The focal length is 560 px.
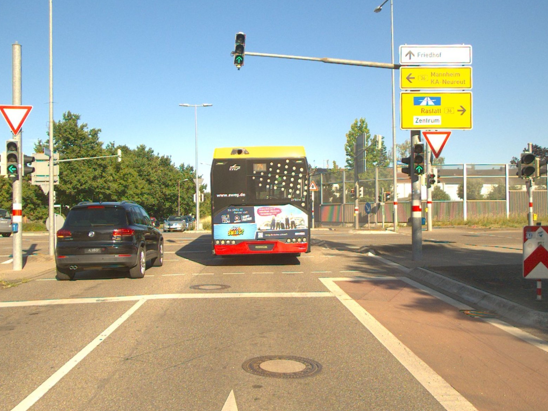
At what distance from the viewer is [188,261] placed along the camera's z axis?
16.3 metres

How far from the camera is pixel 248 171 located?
1398 cm

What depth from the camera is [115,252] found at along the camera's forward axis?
38.0ft

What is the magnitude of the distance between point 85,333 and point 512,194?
162ft

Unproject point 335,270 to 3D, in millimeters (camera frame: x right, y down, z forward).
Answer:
(1502, 1498, 13663)

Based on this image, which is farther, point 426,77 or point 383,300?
point 426,77

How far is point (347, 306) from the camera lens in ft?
28.6

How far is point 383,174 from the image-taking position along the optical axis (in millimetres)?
58183

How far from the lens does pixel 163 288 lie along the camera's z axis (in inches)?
427

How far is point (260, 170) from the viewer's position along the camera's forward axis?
14.0 m

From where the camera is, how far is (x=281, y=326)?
24.0ft

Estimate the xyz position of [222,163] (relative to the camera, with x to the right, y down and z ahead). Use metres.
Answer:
(-1.28, -0.99, 14.03)

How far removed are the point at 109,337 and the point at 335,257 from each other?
11005mm

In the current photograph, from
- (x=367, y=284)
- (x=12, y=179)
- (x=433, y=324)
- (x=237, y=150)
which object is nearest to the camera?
(x=433, y=324)

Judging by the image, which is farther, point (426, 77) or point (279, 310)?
point (426, 77)

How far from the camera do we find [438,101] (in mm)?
15594

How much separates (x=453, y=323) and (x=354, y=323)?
132 centimetres

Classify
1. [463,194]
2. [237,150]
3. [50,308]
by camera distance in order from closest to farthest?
[50,308]
[237,150]
[463,194]

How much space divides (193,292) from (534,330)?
5.59 metres

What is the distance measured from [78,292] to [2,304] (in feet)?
4.73

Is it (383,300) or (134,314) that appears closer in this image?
(134,314)

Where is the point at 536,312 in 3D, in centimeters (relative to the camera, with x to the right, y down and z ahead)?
(369, 143, 793)

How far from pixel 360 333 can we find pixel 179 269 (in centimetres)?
807
